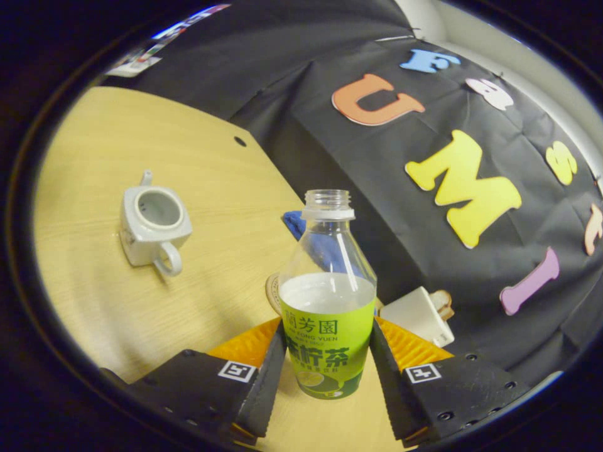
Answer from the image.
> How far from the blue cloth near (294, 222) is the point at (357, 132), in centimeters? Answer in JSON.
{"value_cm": 47.6}
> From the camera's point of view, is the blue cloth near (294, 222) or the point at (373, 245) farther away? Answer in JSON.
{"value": "point at (373, 245)"}
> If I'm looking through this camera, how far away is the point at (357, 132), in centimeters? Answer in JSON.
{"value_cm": 65.0}
